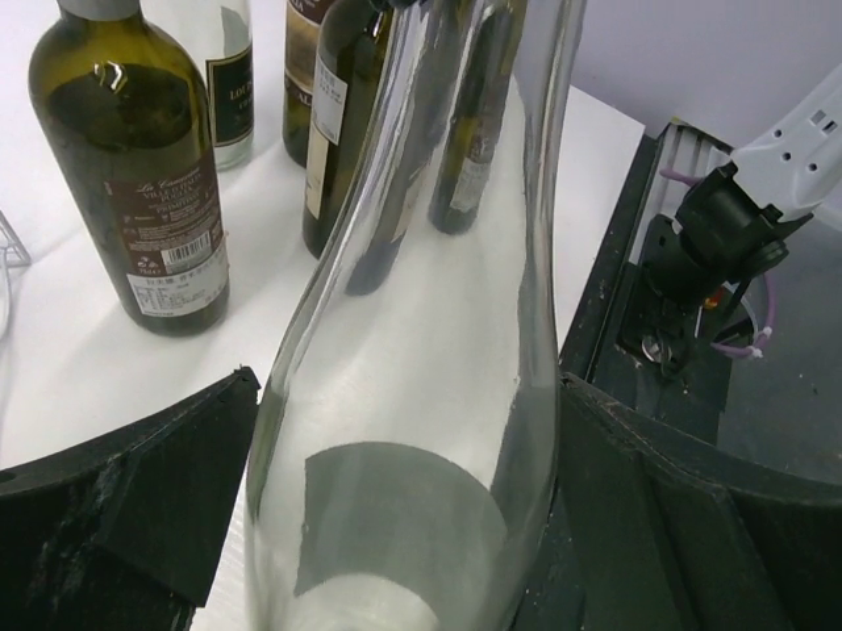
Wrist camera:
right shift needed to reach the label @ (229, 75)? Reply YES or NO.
NO.
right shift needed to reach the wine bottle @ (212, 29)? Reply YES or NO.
NO.
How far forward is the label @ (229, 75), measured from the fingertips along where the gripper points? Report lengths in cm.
The forward offset of the label @ (229, 75) from the gripper's fingertips along the tool axis is 30.9 cm.
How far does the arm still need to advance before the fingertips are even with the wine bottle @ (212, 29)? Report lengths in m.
Only counting the approach direction, the wine bottle @ (212, 29) is forward of the fingertip plane by 0.303 m.
